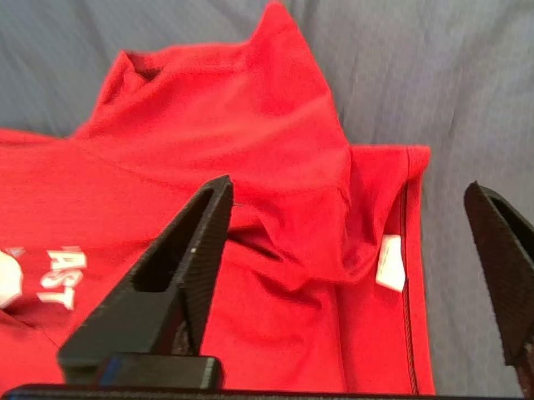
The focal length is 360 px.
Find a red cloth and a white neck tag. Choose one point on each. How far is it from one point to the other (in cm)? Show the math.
Red cloth: pixel (273, 221), depth ≈ 20.9 cm
White neck tag: pixel (391, 270), depth ≈ 20.0 cm
Difference across the image ≈ 7.2 cm
Depth difference = 20.9 - 20.0 = 0.9 cm
Total distance = √(difference across the image² + depth difference²) = √(7.2² + 0.9²) = 7.3 cm
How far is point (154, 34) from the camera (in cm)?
29.2
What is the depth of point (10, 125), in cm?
28.5
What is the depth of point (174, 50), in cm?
26.2
